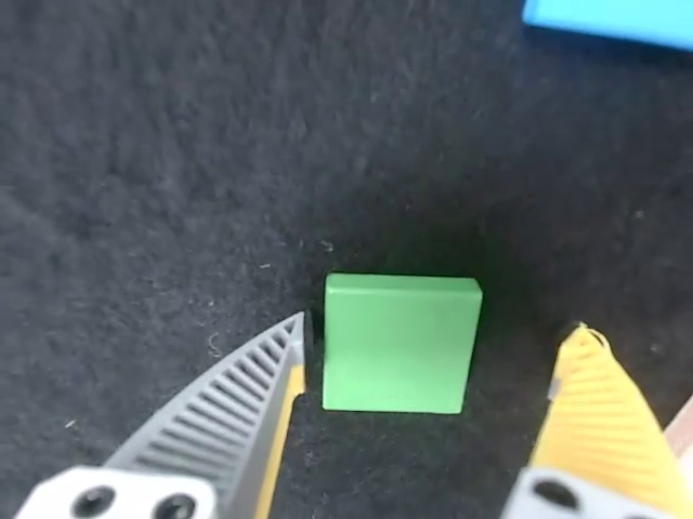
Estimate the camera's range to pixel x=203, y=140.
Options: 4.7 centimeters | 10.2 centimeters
10.2 centimeters
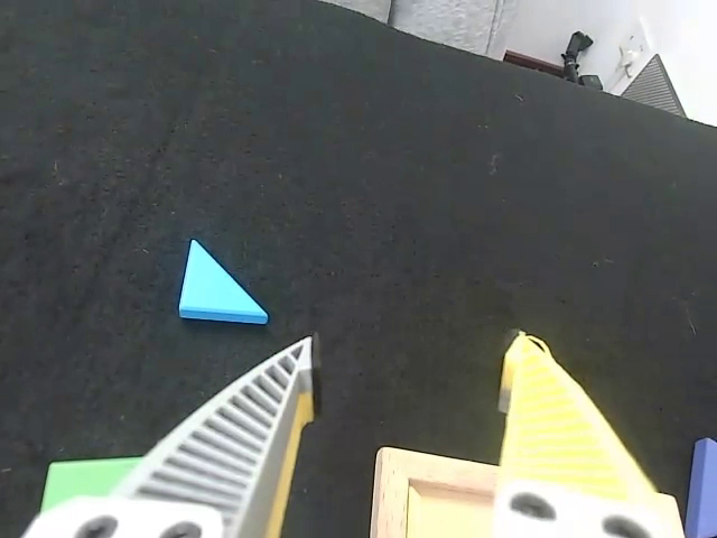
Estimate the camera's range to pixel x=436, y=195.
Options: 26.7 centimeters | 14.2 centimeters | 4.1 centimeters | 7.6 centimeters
26.7 centimeters
